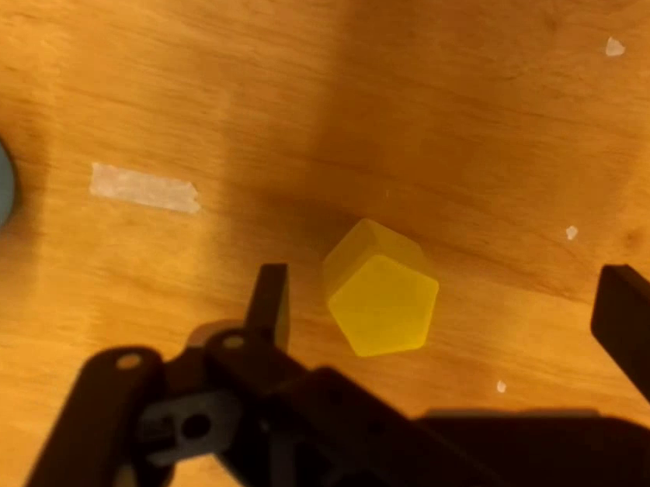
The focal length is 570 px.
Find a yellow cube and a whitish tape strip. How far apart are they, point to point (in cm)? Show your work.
Yellow cube: at (382, 285), depth ≈ 20.6 cm
Whitish tape strip: at (123, 184), depth ≈ 22.3 cm
Difference in the image plane ≈ 10.7 cm
Depth difference = 22.3 - 20.6 = 1.7 cm
Straight-line distance = √(difference in the image plane² + depth difference²) = √(10.7² + 1.7²) = 10.8 cm
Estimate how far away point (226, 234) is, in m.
0.232
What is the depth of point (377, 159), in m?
0.224
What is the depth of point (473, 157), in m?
0.225
